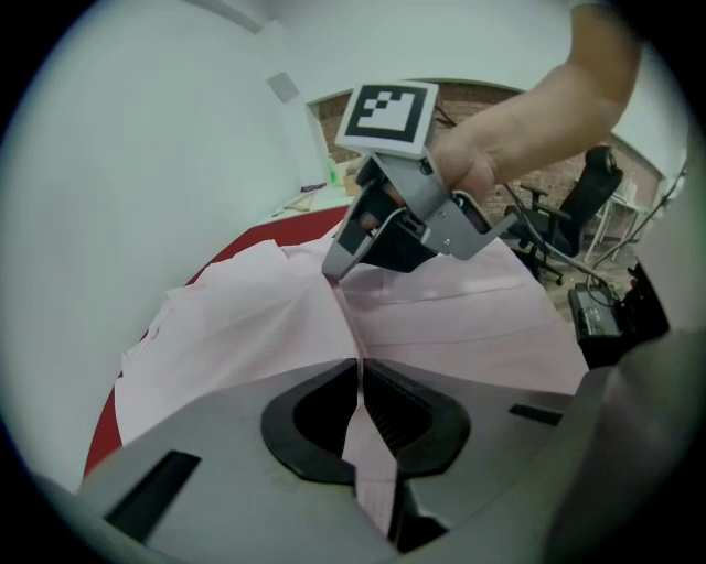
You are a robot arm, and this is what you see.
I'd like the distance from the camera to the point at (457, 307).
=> 0.158 m.
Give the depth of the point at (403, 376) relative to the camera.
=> 0.079 m.
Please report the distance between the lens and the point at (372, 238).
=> 0.123 m.
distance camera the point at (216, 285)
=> 0.285 m.
